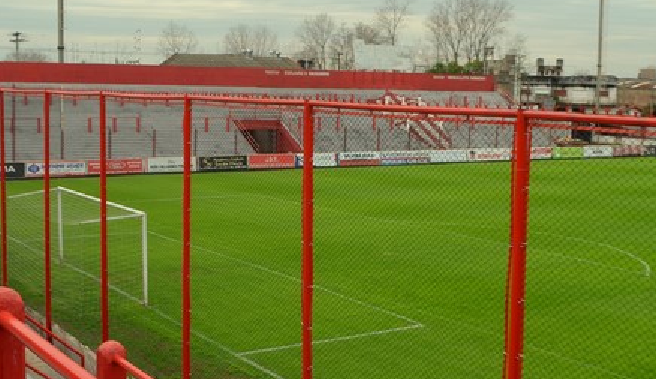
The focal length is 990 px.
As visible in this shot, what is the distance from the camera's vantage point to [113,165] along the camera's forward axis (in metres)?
42.4

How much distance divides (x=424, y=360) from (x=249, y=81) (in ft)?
159

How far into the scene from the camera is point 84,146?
46952 millimetres

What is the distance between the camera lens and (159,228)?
27.6 metres

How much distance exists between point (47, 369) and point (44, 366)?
12cm

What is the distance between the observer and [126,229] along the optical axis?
88.7 feet

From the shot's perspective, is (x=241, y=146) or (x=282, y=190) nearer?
(x=282, y=190)

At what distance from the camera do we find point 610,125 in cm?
638

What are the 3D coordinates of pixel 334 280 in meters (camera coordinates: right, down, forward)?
(0.14, 1.84, 19.98)

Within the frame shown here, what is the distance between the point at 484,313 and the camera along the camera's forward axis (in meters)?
17.3

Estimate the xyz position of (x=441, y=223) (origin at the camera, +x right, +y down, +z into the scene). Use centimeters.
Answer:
(309, 95, 2720)

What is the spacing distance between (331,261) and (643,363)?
8.90 meters

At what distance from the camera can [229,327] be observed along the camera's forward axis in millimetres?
16391

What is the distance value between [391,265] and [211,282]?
4.00 meters

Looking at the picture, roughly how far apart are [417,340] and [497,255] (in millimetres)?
8319

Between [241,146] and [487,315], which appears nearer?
[487,315]

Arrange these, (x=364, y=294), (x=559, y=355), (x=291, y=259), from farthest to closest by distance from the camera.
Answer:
(x=291, y=259) → (x=364, y=294) → (x=559, y=355)

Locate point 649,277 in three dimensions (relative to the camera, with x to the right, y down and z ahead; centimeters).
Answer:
(671, 185, 2074)

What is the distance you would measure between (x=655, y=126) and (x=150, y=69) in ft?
187

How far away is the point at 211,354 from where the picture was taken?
14863 millimetres

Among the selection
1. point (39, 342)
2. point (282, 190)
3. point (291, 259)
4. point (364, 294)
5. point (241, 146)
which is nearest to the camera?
point (39, 342)

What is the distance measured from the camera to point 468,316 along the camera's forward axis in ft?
55.9

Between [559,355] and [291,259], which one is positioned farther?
[291,259]
